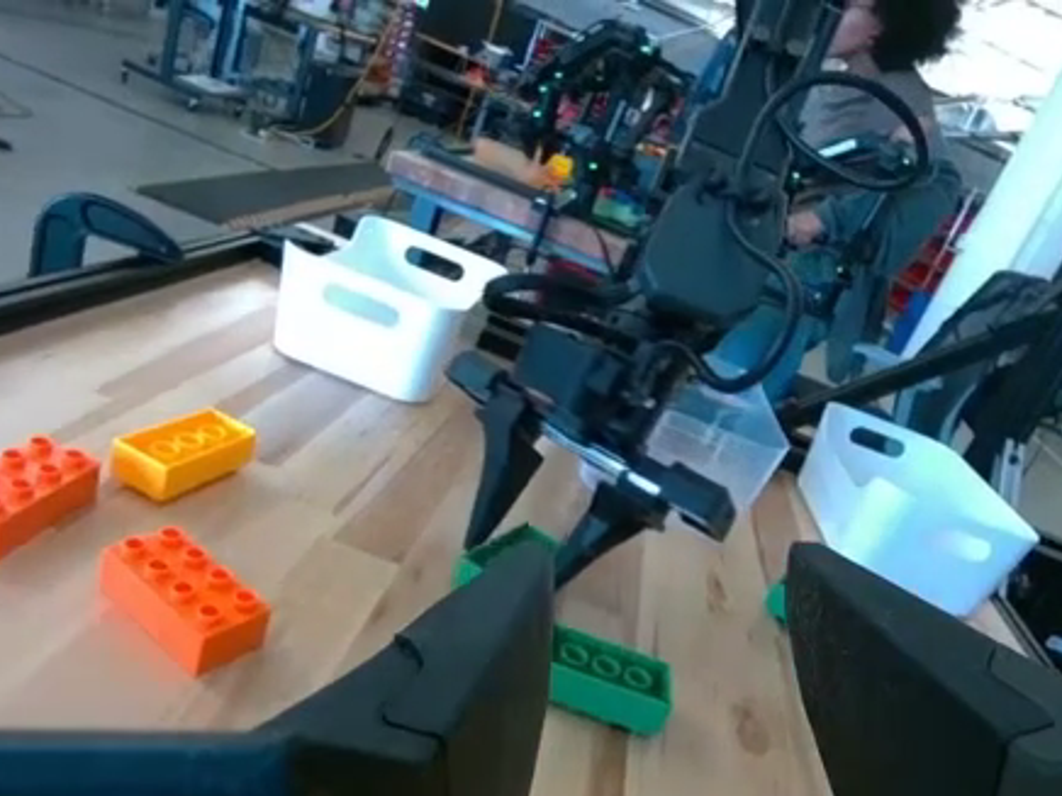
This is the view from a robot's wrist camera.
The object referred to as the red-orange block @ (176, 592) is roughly 7 cm long.
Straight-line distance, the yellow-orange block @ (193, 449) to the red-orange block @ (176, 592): 12 cm.
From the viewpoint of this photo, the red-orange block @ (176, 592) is 30 cm away.
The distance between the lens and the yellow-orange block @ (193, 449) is 39 cm.
